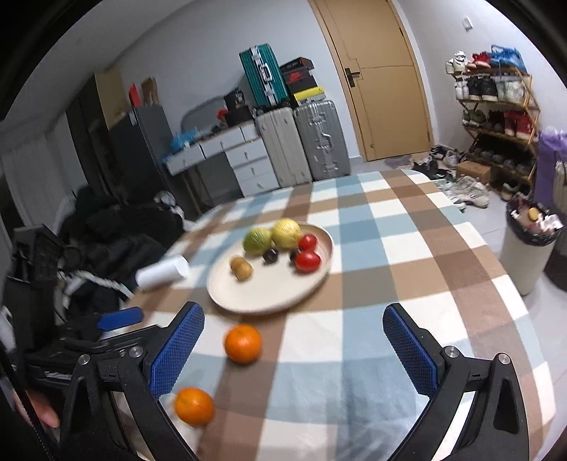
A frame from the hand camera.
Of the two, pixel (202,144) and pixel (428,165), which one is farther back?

Pixel (202,144)

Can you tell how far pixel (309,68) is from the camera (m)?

Around 1.51 m

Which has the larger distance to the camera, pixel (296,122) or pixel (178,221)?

Pixel (296,122)

